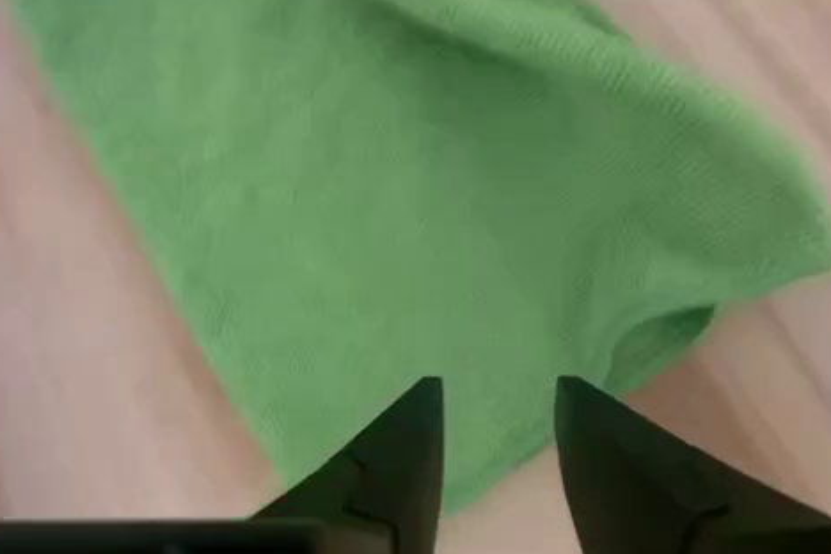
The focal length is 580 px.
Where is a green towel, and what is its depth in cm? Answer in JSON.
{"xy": [448, 196], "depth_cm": 18.8}
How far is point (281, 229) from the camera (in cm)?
20.8
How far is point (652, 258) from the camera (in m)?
0.166
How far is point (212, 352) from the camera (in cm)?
21.3
